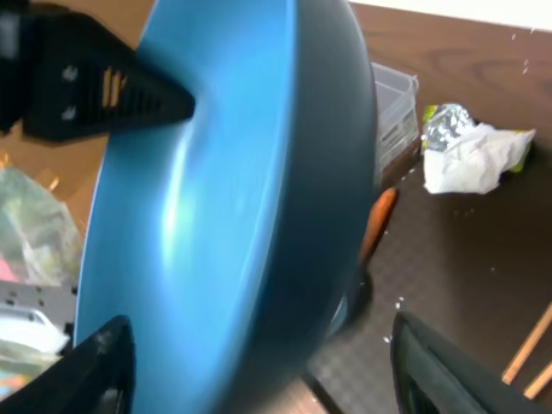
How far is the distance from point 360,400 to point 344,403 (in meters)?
0.02

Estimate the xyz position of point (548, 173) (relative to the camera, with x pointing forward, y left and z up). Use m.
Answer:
(0.470, -0.327, 0.041)

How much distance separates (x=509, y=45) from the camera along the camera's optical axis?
2.012 ft

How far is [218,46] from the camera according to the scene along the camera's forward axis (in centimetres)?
19.7

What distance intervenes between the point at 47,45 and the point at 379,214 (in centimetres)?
42.7

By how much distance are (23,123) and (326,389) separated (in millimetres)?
397

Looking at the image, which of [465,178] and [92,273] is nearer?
[92,273]

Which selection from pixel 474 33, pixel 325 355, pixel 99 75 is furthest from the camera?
pixel 474 33

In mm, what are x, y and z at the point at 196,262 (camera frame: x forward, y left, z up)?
(202, 41, -29)

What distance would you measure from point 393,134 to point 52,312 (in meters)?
0.48

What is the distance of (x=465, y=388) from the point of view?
0.07 m

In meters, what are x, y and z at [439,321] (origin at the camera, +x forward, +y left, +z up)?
(0.433, -0.179, -0.126)

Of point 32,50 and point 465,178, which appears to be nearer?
point 32,50

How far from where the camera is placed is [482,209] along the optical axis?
1.582 feet

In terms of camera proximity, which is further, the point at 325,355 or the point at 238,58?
the point at 325,355

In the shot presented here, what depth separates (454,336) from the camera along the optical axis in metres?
0.42

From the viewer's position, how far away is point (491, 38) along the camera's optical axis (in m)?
0.64

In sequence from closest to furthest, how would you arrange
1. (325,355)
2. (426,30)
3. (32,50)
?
(32,50) → (325,355) → (426,30)

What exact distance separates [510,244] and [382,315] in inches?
6.49

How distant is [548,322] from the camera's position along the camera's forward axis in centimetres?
38.8

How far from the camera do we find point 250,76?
0.608 ft

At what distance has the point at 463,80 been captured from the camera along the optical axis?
2.015ft

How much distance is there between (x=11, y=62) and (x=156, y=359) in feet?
0.51
